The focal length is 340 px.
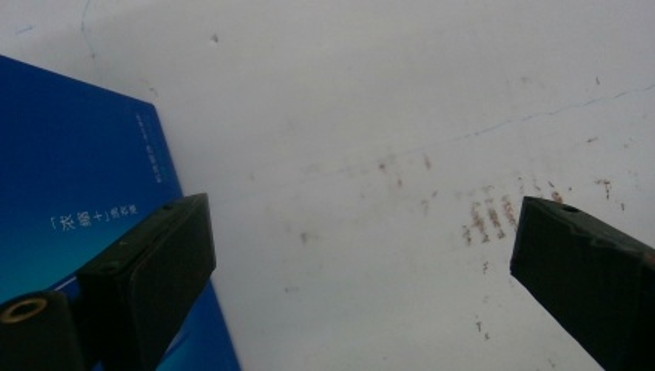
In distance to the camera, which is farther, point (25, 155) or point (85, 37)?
point (85, 37)

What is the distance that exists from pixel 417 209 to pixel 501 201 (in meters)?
0.059

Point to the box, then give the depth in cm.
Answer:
[78,201], 15.2 cm

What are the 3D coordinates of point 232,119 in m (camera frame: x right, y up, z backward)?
(-0.069, 0.048, -0.244)

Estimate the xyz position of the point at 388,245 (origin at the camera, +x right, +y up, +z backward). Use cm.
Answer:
(4.4, -4.3, -24.5)

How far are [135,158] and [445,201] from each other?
0.207 metres

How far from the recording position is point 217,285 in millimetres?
256

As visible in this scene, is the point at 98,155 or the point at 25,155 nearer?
the point at 25,155

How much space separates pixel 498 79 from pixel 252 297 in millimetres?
237

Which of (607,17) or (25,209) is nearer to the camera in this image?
(25,209)

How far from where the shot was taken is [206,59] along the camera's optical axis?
0.241 metres

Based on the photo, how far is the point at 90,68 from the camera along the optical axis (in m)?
0.247

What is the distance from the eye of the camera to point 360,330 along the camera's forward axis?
25.2 centimetres

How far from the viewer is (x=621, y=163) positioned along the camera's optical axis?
230mm

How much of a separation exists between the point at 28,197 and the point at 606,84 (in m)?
0.329

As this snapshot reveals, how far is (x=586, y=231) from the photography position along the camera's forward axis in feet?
0.235

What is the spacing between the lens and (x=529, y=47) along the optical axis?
227 mm

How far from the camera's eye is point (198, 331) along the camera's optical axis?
0.218 meters
